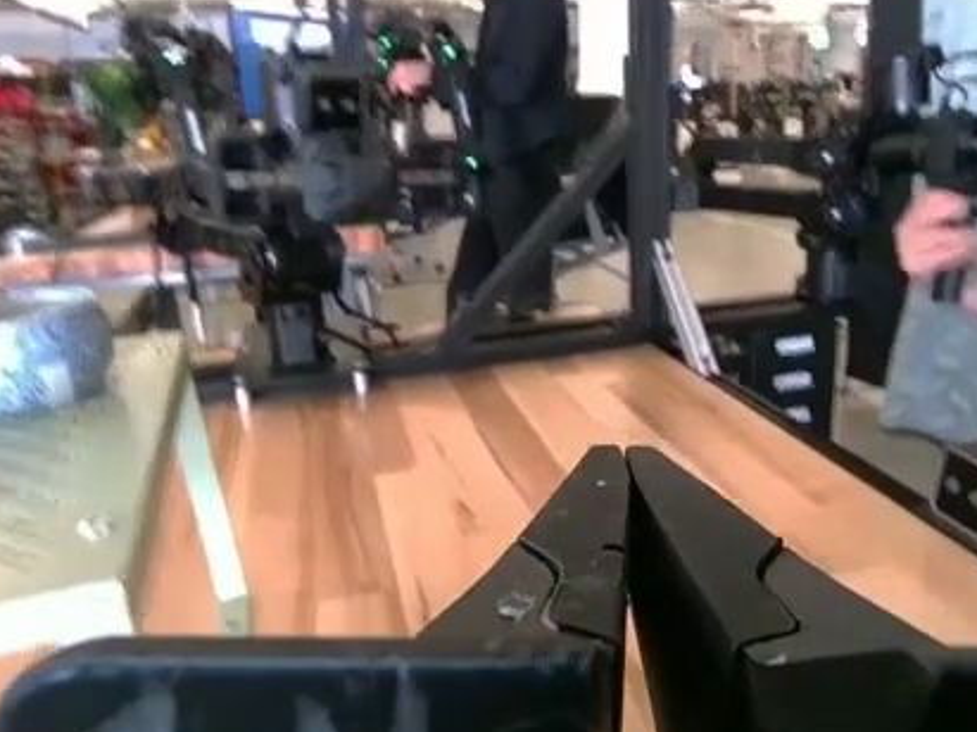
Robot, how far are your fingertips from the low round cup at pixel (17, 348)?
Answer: About 26 cm.
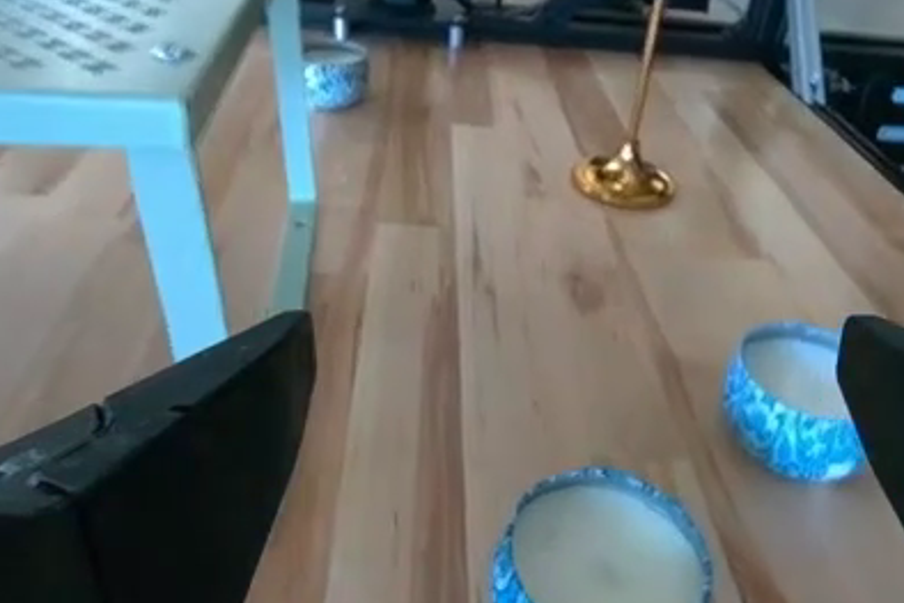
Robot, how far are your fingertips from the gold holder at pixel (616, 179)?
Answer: About 37 cm.
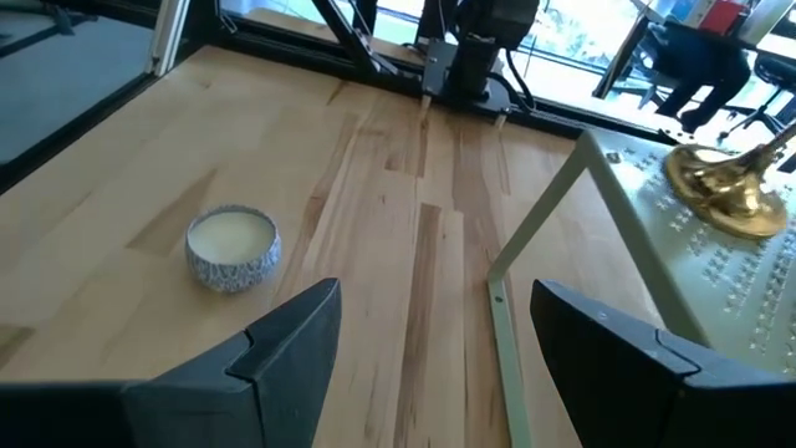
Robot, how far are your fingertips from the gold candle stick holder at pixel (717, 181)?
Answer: About 20 cm.
